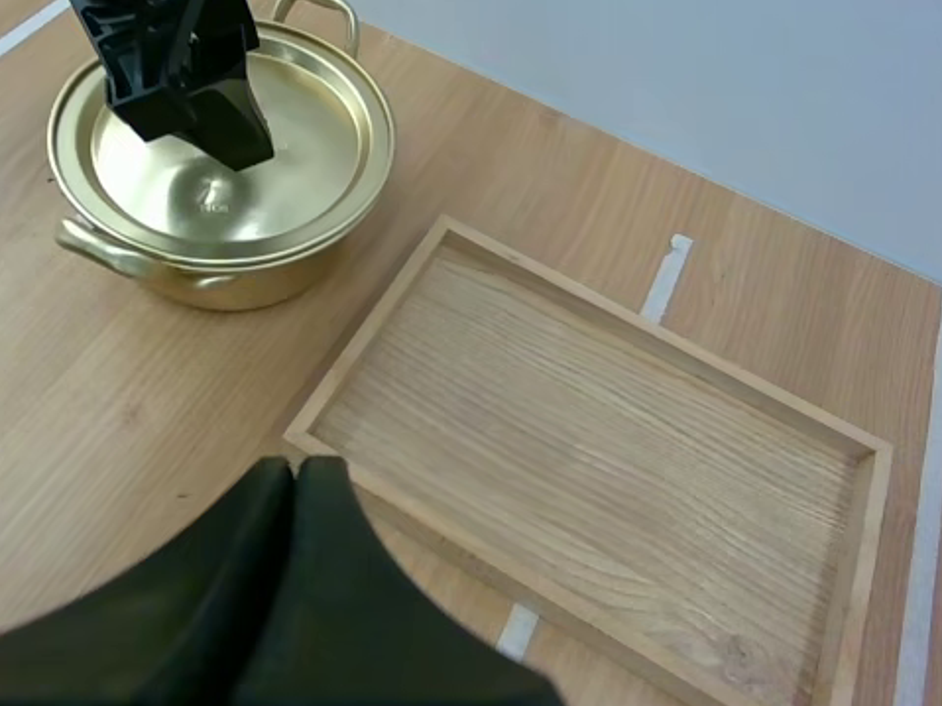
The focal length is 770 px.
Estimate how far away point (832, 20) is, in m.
0.389
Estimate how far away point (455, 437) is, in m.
0.371
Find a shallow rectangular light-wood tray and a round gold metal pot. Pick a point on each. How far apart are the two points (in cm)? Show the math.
Shallow rectangular light-wood tray: at (681, 512), depth ~ 36.1 cm
Round gold metal pot: at (221, 240), depth ~ 34.6 cm
Difference across the image ~ 25.1 cm
Depth difference = 36.1 - 34.6 = 1.5 cm
Straight-line distance = sqrt(difference across the image**2 + depth difference**2) = sqrt(25.1**2 + 1.5**2) = 25.1 cm
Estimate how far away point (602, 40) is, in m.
0.466
